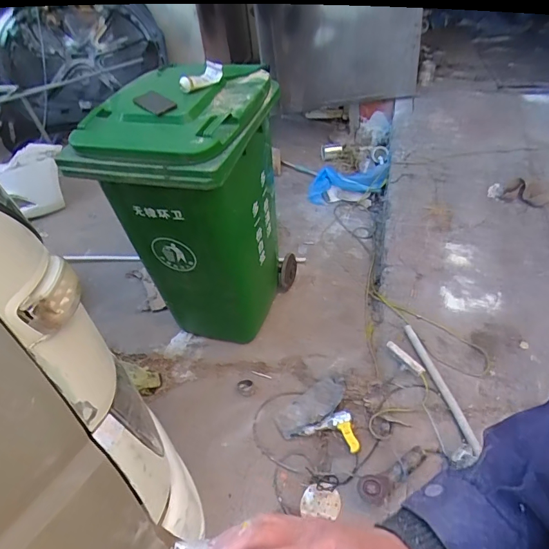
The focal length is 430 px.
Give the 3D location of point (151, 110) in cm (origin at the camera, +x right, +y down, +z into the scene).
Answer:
(-39.2, -52.1, 136.7)

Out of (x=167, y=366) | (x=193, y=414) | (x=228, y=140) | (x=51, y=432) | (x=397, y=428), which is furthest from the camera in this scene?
(x=167, y=366)

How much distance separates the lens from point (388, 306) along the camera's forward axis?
1861mm

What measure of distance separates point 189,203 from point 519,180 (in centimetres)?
160.9

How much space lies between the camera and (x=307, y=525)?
28.7 cm

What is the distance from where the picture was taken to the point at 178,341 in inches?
79.15

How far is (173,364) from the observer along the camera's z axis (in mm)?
1922

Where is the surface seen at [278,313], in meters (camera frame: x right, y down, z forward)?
(0.020, 0.184, 2.036)

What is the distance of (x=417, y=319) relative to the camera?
1768mm

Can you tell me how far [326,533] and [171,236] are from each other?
4.382 ft

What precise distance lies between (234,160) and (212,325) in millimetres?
853

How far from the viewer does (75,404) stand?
2.084ft

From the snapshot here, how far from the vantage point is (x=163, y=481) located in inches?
35.50

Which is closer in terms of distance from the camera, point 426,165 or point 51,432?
point 51,432

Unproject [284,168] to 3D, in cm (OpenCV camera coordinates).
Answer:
(6.6, -70.0, 284.3)

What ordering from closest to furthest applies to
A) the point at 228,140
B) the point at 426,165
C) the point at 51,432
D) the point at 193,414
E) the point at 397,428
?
the point at 51,432
the point at 228,140
the point at 397,428
the point at 193,414
the point at 426,165

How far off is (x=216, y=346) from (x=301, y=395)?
1.516 ft

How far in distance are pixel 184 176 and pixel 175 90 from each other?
0.363 m

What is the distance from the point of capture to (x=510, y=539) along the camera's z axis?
0.947ft

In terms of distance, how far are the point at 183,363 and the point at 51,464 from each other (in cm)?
130.1

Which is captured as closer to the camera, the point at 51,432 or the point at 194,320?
the point at 51,432

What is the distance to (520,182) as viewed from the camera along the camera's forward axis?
6.742 ft

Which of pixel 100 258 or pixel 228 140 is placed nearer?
pixel 228 140
